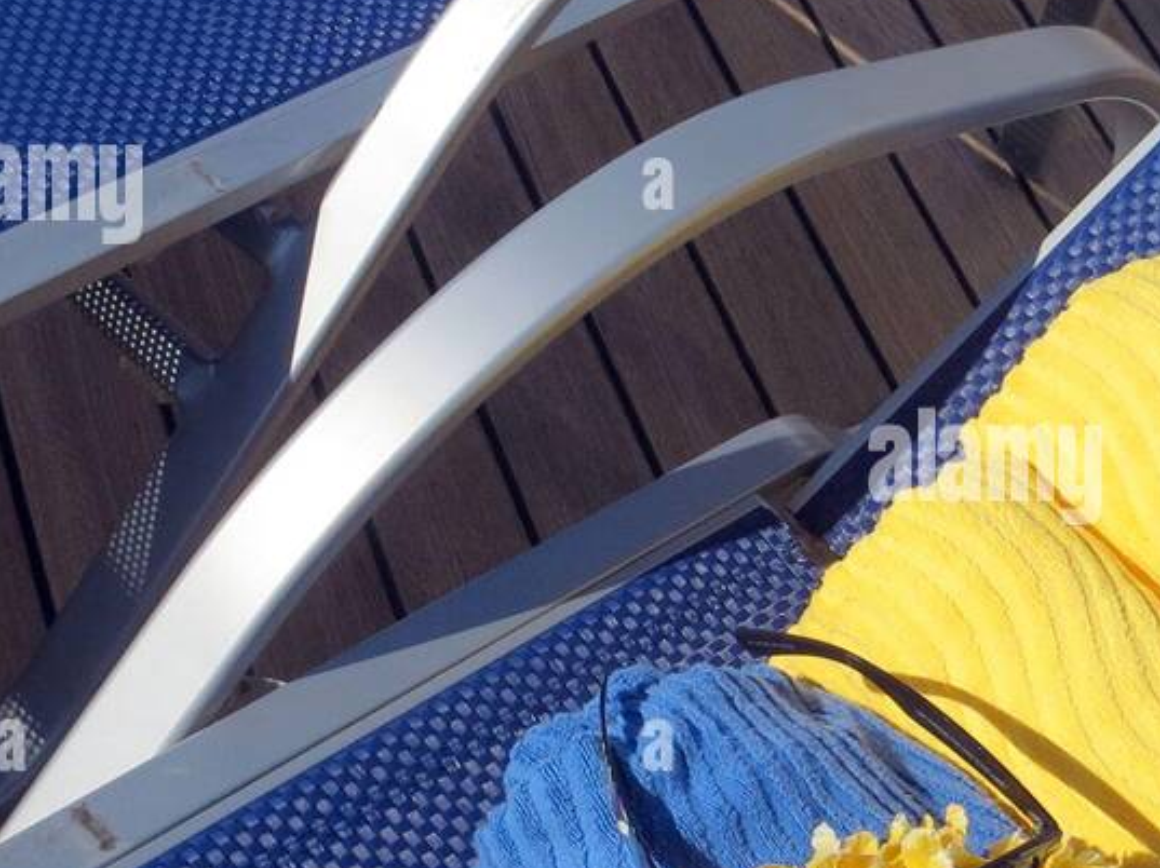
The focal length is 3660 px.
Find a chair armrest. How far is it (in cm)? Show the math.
Location: (515, 333)
Endpoints: (9, 830), (1096, 31)
Size in pixels = √((1096 - 9)² + (830 - 31)²) = 1349 px
True size ≈ 55.5 cm
Distance = focal length · true size / size in pixels = 3660 · 55.5 / 1349 = 150.6 cm
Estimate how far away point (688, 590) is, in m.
1.685
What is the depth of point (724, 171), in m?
1.582
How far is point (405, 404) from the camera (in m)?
1.478
